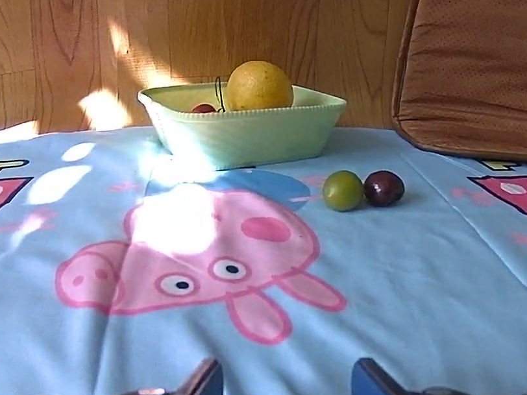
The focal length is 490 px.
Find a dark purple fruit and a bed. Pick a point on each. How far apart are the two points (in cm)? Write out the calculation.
Dark purple fruit: at (384, 189), depth ~ 35.1 cm
Bed: at (446, 279), depth ~ 27.7 cm
Gap across the image ~ 6.8 cm
Depth gap = 35.1 - 27.7 = 7.4 cm
Straight-line distance = sqrt(gap across the image**2 + depth gap**2) = sqrt(6.8**2 + 7.4**2) = 10.0 cm
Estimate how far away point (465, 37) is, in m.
0.55
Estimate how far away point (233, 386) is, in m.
0.20
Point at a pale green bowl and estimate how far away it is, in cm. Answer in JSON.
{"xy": [248, 133], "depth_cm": 39.5}
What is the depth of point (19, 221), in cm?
31.2
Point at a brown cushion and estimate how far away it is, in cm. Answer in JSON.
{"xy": [511, 65], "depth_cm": 57.6}
